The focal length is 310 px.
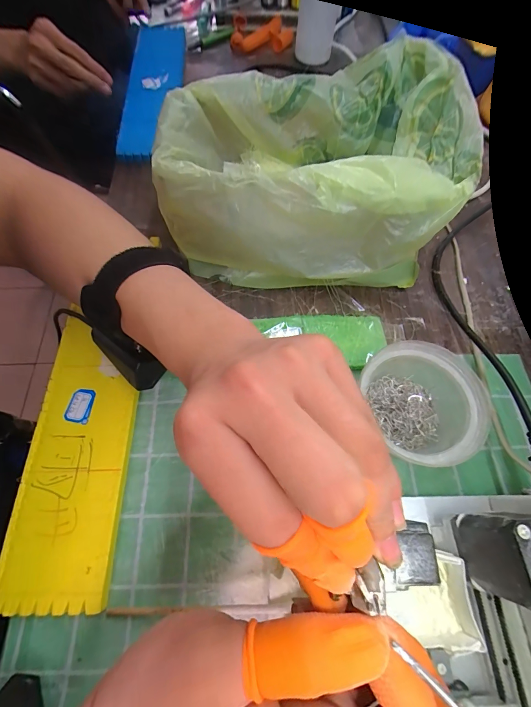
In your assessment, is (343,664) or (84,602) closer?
(343,664)

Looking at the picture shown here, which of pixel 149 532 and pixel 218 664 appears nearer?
pixel 218 664

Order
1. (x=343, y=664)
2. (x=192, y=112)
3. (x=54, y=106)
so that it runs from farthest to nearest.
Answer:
(x=54, y=106) > (x=192, y=112) > (x=343, y=664)

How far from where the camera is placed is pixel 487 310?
0.345 m

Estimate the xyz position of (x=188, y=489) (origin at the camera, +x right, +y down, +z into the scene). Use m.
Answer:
(-0.066, 0.116, 0.267)

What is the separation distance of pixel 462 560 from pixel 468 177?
1.003 feet

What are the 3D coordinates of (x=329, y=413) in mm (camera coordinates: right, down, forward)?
(23, 22, 112)

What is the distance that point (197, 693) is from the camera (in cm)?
10.6

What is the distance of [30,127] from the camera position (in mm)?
618

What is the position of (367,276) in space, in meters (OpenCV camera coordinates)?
(0.107, -0.081, 0.327)

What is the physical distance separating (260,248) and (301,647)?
28.2cm

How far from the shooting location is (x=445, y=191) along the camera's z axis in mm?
277

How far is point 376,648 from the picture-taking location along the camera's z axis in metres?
0.108

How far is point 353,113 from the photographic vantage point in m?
0.319

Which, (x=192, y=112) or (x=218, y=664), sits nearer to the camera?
(x=218, y=664)

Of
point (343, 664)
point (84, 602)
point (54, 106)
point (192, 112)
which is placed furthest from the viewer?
point (54, 106)

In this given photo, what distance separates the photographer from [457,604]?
0.207 meters

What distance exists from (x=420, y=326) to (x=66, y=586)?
15.13 inches

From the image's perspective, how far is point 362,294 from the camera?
0.353m

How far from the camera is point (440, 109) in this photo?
11.78 inches

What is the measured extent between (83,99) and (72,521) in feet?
2.060

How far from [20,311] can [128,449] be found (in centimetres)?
126.0

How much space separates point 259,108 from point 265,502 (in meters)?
0.369
